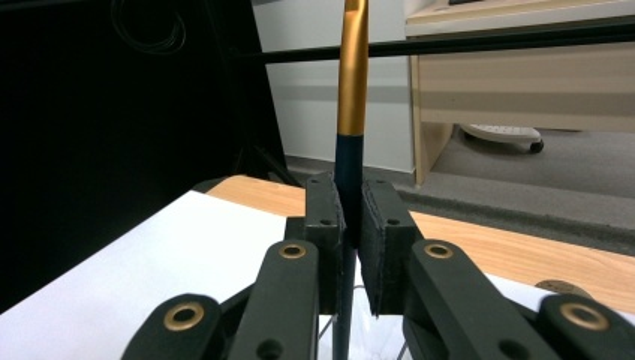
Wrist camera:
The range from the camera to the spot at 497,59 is 1.11 m.
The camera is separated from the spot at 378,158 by 1.55 m.
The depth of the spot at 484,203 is 1.33 m.
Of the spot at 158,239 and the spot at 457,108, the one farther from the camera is the spot at 457,108.
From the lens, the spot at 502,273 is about 0.34 m away.
